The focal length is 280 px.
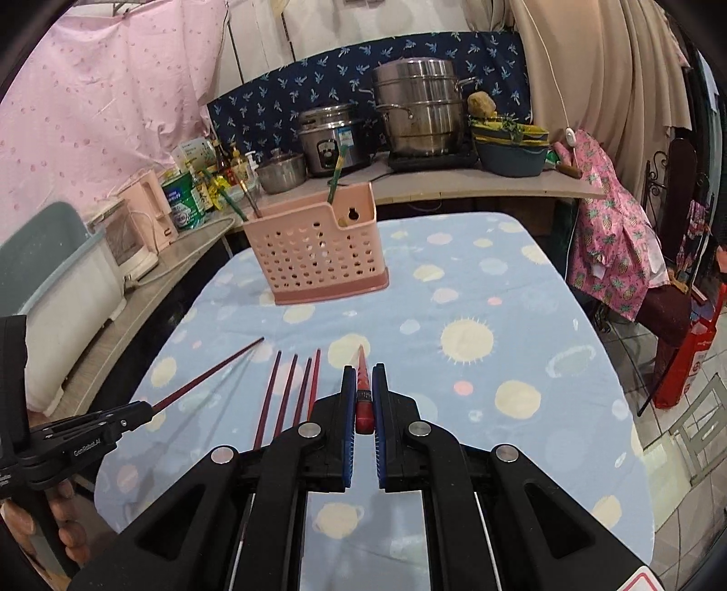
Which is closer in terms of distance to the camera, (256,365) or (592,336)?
(592,336)

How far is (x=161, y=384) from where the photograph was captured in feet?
1.14

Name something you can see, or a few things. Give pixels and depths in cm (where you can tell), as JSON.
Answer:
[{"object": "holder", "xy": [313, 247], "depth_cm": 37.1}, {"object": "counter", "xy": [454, 182], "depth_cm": 66.7}, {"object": "blue basin", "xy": [511, 154], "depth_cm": 60.0}, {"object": "rice cooker", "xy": [331, 138], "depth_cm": 82.4}, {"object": "brighter red chopstick", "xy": [362, 373]}, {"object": "pink cloth", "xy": [609, 227]}]

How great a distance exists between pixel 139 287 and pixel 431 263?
2.141ft

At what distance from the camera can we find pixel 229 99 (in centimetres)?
94.1

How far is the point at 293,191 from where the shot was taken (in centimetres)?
88.6

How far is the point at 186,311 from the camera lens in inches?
26.19

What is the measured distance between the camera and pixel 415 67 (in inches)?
22.41

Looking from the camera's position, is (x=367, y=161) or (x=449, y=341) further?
(x=367, y=161)

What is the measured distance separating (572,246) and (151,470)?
3.716 feet

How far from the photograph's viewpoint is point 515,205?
2.318ft

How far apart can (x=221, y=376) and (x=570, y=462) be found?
1.356 ft

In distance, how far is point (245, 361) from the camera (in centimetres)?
35.4

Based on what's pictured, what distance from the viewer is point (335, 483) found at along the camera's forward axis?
0.06 meters

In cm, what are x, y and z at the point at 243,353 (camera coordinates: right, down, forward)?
(-17.1, 6.7, 36.6)

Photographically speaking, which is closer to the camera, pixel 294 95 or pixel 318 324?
pixel 318 324

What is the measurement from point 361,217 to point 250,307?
240mm

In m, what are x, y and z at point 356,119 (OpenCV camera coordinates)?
(-0.030, -0.656, 0.837)
